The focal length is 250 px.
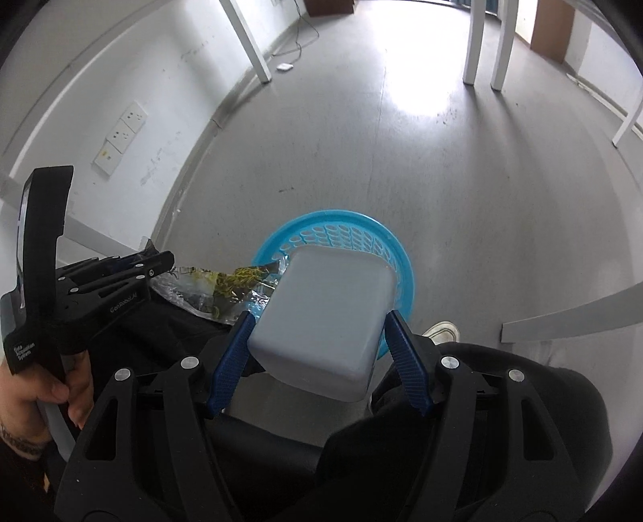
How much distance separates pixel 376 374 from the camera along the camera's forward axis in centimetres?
52.1

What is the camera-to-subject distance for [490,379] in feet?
0.222

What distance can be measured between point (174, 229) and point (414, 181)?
2.762 feet

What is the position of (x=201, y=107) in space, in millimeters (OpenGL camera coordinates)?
(-501, 618, -822)

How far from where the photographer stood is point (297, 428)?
0.504 metres

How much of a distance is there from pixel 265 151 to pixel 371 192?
425mm

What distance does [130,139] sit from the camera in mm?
551

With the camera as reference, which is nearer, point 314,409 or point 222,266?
point 314,409

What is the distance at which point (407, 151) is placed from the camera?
2.317 feet

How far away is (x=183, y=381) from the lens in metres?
0.062

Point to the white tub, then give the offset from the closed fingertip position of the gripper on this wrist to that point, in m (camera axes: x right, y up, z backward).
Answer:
[325,309], offset (0.001, 0.012, 0.024)

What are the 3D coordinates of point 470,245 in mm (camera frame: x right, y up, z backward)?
(399, 21, -568)

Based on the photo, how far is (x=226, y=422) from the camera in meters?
0.204

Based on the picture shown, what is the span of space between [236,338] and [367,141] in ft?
2.613

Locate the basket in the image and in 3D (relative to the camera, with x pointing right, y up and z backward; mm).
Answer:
(401, 257), at (122, -5, -357)

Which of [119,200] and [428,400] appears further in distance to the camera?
[119,200]

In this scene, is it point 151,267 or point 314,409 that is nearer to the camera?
point 151,267

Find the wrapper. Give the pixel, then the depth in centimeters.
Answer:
(225, 285), 20.8 centimeters

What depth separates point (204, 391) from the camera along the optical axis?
64 mm

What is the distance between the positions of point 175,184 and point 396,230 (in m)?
0.801
